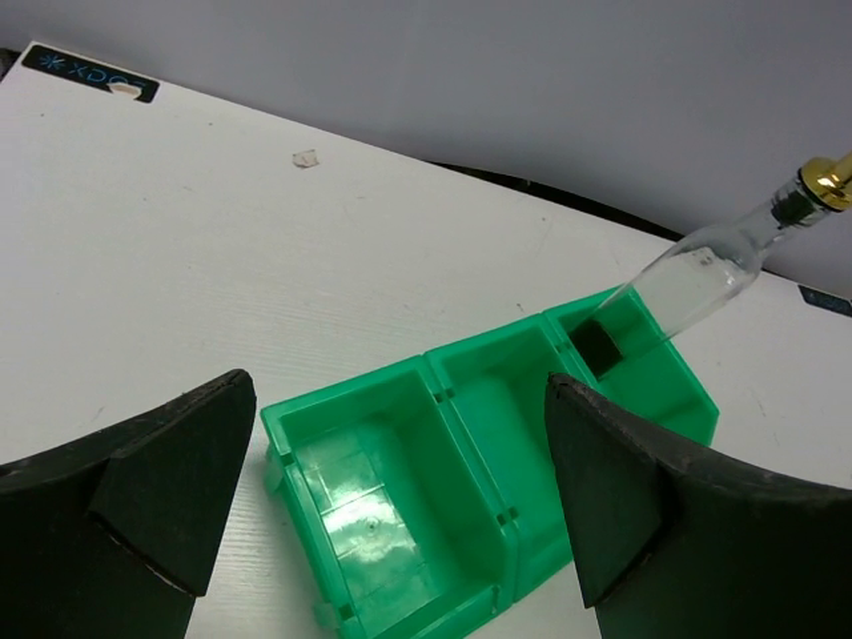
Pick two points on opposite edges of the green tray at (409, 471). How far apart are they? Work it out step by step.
Real size ≈ 18.0 cm
Edges: (455, 343), (539, 585)
Size in pixels = sqrt((539 - 455)^2 + (585 - 343)^2) = 256 px
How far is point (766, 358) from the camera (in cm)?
64.3
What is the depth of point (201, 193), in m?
0.472
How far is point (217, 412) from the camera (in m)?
0.121
